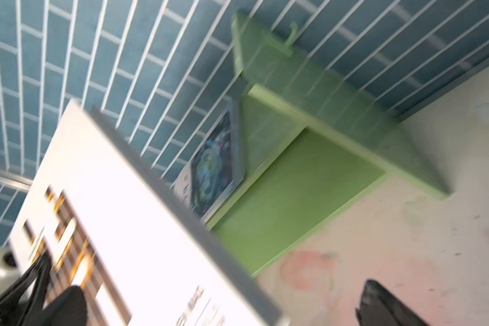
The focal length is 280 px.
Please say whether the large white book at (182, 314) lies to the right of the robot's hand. no
